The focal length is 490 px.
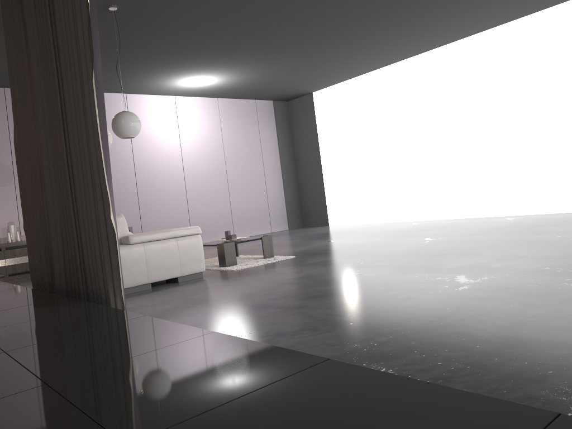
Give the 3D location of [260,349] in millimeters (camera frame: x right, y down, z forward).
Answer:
(-69, 425, 1319)

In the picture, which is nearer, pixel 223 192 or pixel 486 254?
pixel 486 254

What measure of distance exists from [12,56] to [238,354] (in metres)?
3.57

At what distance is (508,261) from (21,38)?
4022 millimetres

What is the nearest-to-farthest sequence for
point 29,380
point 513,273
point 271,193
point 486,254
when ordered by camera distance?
1. point 29,380
2. point 513,273
3. point 486,254
4. point 271,193

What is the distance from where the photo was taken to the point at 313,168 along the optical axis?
11.3 meters

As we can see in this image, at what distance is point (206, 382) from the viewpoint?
1.11m

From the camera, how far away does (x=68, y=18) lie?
283 cm

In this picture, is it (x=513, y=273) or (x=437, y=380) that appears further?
(x=513, y=273)

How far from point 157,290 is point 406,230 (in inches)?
168

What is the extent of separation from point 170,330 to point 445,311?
1.56 m

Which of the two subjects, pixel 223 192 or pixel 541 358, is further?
pixel 223 192

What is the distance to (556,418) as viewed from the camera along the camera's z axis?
30.2 inches

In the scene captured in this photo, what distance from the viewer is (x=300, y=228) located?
11.5 metres

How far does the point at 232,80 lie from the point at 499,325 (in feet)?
25.0

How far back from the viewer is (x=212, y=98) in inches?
408

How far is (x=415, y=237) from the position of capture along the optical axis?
21.2ft

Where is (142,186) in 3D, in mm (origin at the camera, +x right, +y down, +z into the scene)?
(-2672, -70, 9189)

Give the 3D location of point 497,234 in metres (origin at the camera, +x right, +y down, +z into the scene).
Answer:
(2.41, 0.51, 5.64)

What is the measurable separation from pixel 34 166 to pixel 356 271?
106 inches

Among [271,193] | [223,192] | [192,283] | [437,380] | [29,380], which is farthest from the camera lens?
[271,193]

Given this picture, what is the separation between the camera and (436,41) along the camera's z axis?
8.24 meters

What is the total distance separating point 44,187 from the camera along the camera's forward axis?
3451 mm
